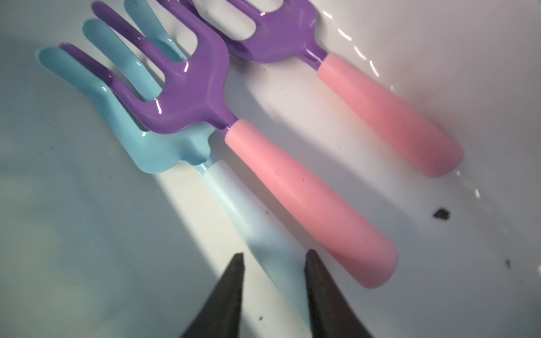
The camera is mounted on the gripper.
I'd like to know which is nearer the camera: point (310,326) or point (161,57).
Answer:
point (310,326)
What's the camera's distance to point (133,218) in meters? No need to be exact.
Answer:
0.12
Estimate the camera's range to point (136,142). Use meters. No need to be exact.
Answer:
0.12
